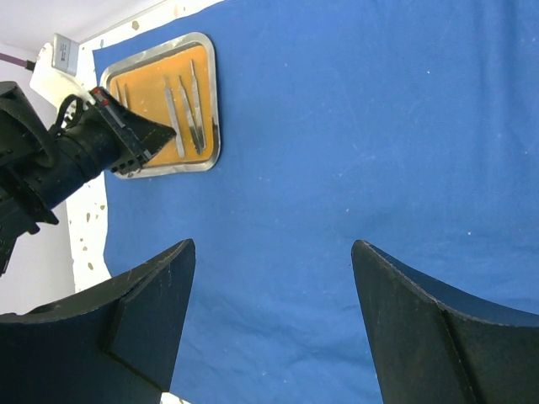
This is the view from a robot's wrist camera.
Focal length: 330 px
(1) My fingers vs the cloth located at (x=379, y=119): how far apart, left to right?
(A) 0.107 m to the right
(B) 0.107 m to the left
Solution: A
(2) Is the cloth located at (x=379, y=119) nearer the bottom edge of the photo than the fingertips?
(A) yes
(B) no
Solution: B
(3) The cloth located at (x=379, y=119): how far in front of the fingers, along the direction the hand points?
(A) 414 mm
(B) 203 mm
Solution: B
